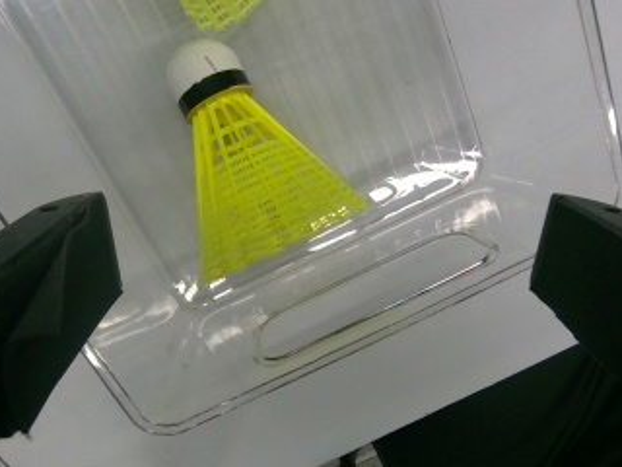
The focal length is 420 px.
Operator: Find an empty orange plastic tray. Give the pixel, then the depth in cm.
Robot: No empty orange plastic tray in view.
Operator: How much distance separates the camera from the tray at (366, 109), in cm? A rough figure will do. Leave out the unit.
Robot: 18
